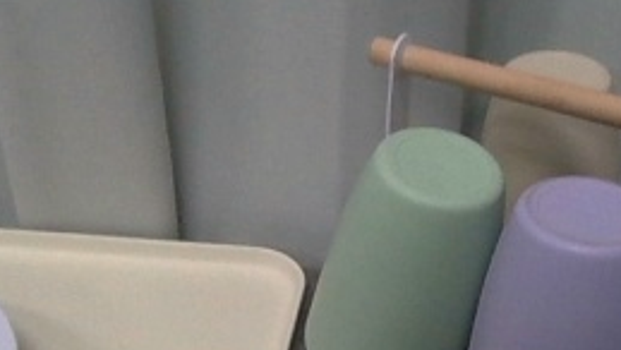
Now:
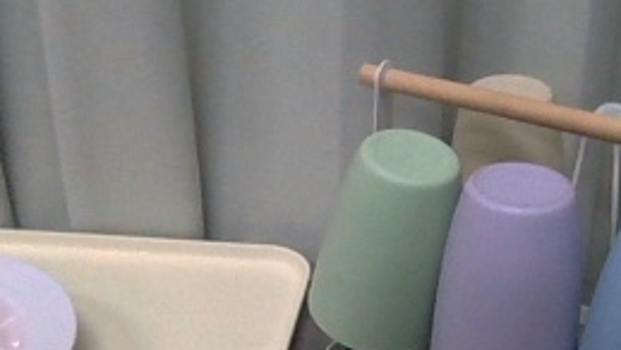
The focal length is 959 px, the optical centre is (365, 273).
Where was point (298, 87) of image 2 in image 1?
[290, 62]
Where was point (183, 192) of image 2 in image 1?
[152, 181]
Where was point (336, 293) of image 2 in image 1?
[343, 335]
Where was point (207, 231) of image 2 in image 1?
[181, 227]
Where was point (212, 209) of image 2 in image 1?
[187, 203]
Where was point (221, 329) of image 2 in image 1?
out of view
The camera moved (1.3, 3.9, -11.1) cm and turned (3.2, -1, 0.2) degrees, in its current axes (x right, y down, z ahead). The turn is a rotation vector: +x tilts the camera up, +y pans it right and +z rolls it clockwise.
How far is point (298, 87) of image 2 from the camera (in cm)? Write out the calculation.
Match in image 1: (290, 62)
Lens distortion: small
Without the rotation = (290, 62) rotated by (-3.2, 1, -0.2) degrees = (307, 118)
Shift in y = 118 - 87 = 31 px
Pixels from centre = 118 - 273 = -155 px
Depth = (focal length × move down - pixels from centre × move ahead) / shift = (959 × 3.9 - (-155) × (-11.1)) / 31 = (3740.1 - 1720.5) / 31 = 2019.6 / 31 = 65.1 cm
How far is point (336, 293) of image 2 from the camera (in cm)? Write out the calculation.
Match in image 1: (343, 335)
Lens distortion: small
Without the rotation = (343, 335) rotated by (-3.2, 1, -0.2) degrees = (360, 389)
Shift in y = 389 - 293 = 96 px
Pixels from centre = 389 - 273 = 116 px
Depth = (focal length × move down - pixels from centre × move ahead) / shift = (959 × 3.9 - 116 × (-11.1)) / 96 = (3740.1 - (-1287.6)) / 96 = 5027.7 / 96 = 52.4 cm
